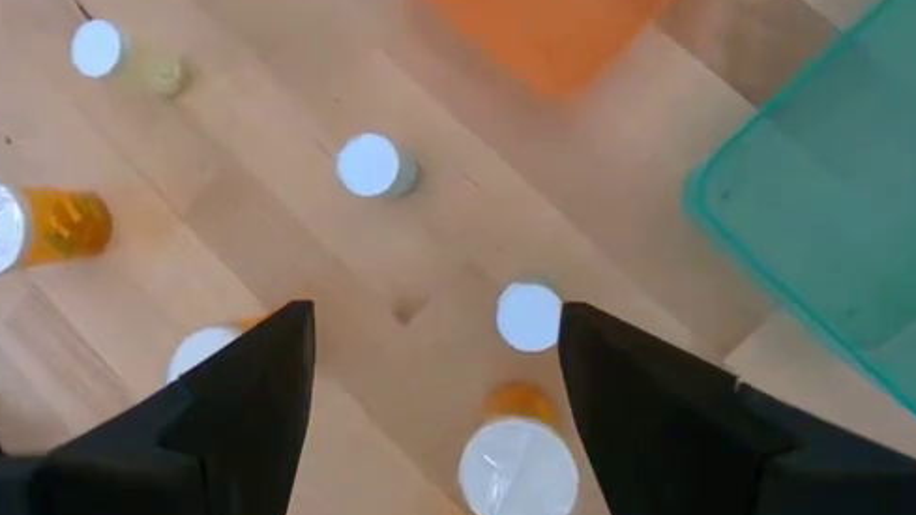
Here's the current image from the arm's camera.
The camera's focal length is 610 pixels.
- How far to the left or right of where the gripper is pointing is the capped bottle?
A) right 1.7 inches
B) left 1.7 inches
- A) right 1.7 inches
- Ignoring left-right and up-down, how far ahead of the fingers along the approach axis is the capped bottle?
A) 4.6 inches
B) 1.3 inches
C) 2.0 inches
D) 3.0 inches
- A) 4.6 inches
